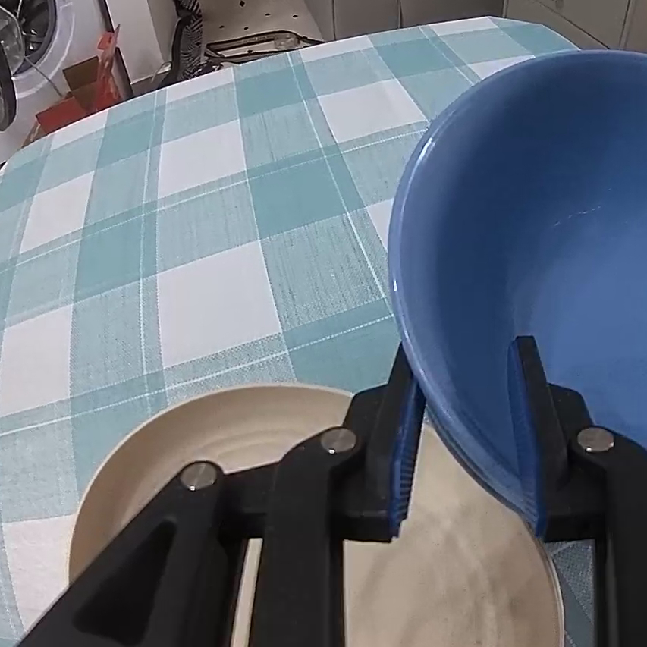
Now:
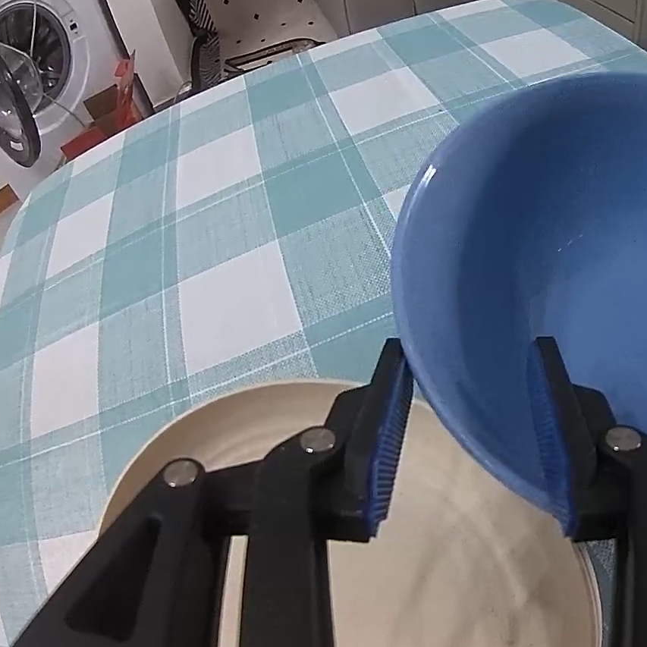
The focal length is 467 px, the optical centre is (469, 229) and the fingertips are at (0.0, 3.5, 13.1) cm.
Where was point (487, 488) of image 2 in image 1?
[456, 489]
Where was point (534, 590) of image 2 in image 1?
[496, 593]
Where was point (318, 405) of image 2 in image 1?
[300, 409]
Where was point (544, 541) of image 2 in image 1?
[508, 546]
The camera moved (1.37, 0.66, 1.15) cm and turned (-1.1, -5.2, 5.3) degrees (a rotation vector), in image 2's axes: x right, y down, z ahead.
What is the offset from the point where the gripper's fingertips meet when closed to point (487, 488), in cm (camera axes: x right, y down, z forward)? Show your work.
Same point in image 1: (456, 489)
Lens distortion: significant, but it mostly cancels in the depth
Without the rotation = (456, 489) rotated by (1.1, 5.2, -5.3) degrees = (522, 477)
Parallax in x = 522 - 487 = 35 px
Pixels from centre = 522 - 469 = 53 px
Depth = (focal length * move right - pixels from centre * move ahead) / parallax = (467 * 1.37 - 53 * 1.15) / 35 = (639.79 - 60.95) / 35 = 578.84 / 35 = 16.5 cm
Right of the camera ~ 0.7 cm
Down from the camera ~ 10.3 cm
From the fingertips = (right, down, depth) - fingertips = (0.7, 10.3, 16.5) - (0.0, 3.5, 13.1) = (0.7, 6.8, 3.4) cm
If I closed now, would that point be between the fingertips? no
